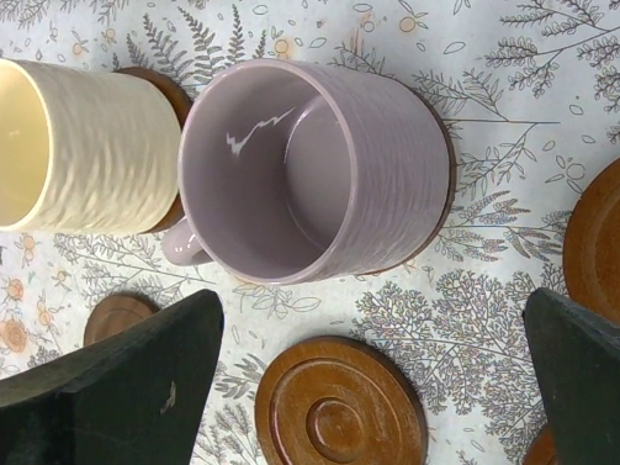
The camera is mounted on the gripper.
Suppose two grippers wait at opposite side edges of the image. Which one, right or left, has the shorter reach to the white mug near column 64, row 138?
Left
Suppose a robot must pull the white mug, not push it, so it lines up with the image centre. Which side of the white mug should the gripper hold, right or left?
Right
